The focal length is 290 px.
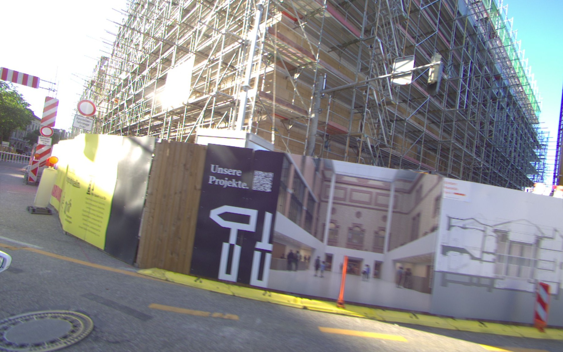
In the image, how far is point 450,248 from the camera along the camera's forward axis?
14.2 ft

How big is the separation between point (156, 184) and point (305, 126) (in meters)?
8.69

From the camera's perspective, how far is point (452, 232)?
14.2 ft

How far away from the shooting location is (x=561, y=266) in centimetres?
459

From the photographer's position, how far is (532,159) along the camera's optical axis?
37.1m

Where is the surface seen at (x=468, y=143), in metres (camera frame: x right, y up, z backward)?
(17.17, 3.57, -26.75)

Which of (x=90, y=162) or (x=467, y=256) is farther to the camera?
(x=90, y=162)

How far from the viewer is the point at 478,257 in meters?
4.36

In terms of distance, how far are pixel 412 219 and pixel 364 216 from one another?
2.32ft

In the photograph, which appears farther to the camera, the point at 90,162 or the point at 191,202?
the point at 90,162

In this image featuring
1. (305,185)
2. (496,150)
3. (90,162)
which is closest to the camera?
(305,185)

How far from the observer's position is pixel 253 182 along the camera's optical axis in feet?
14.4

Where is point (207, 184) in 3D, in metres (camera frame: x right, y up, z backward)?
(-1.16, -0.01, -4.46)

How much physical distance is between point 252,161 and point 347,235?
177 centimetres

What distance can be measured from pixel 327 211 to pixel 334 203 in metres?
0.16

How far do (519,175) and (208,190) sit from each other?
48095 mm

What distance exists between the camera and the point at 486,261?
174 inches

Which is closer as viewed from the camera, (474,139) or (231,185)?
(231,185)

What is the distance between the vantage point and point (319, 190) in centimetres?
434

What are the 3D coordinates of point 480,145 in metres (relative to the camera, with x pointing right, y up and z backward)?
(15.58, 2.89, -22.82)

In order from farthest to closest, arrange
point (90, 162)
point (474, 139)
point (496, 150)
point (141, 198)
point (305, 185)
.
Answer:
point (496, 150) > point (474, 139) > point (90, 162) > point (141, 198) > point (305, 185)

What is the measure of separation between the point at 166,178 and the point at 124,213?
0.99 meters

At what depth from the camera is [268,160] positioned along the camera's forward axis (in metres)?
4.39
